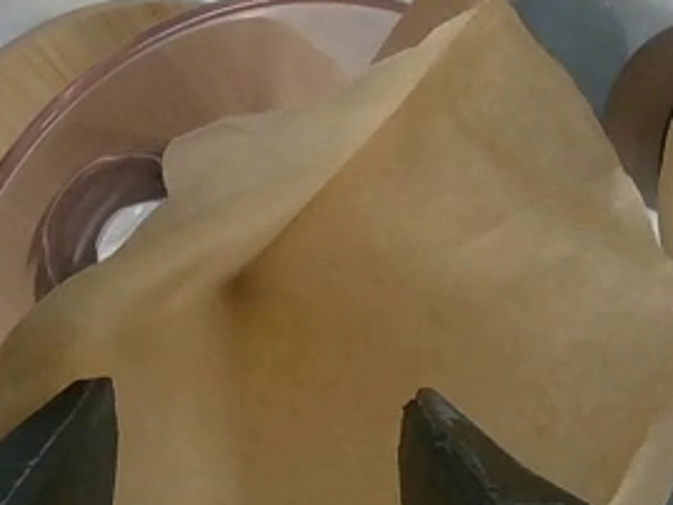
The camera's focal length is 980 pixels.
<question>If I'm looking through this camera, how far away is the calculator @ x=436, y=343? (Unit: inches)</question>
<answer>I don't see the calculator anywhere in the frame.</answer>
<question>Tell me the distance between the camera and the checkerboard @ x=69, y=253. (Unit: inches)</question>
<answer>I can't see the checkerboard here.</answer>
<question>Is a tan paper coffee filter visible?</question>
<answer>yes</answer>
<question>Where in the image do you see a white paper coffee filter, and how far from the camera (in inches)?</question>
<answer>I can't find the white paper coffee filter in this picture.</answer>
